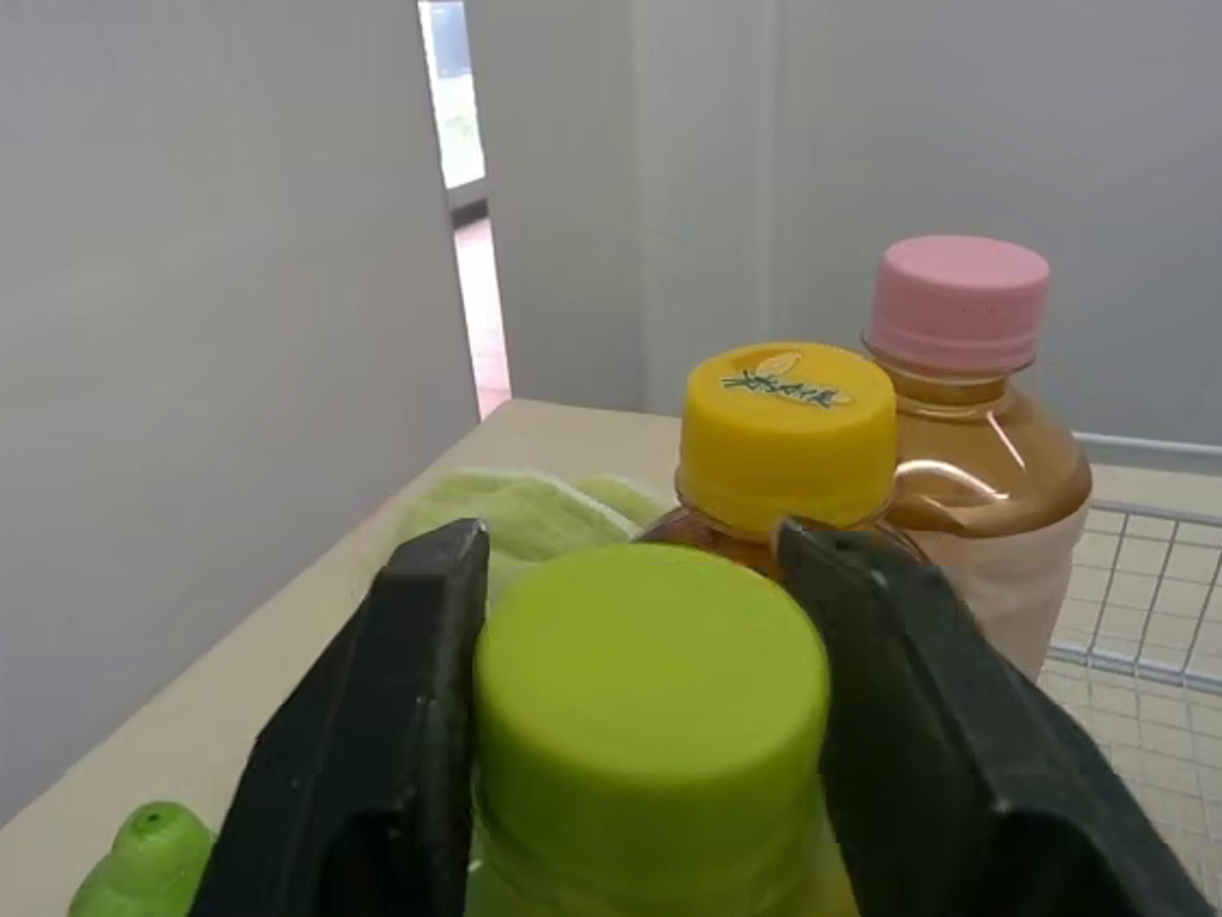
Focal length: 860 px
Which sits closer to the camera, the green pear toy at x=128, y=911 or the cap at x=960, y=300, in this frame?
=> cap
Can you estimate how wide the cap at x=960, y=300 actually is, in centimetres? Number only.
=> 3.0
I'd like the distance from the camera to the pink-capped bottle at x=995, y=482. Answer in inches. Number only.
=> 6.6
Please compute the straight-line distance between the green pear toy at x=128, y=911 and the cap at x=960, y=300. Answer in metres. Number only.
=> 0.369
